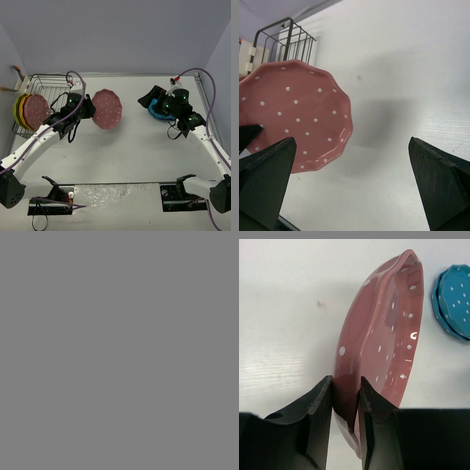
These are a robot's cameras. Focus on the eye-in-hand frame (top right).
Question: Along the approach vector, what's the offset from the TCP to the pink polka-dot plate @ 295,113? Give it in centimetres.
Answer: Approximately 12.8 cm.

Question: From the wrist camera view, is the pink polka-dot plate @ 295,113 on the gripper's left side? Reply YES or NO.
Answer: YES.

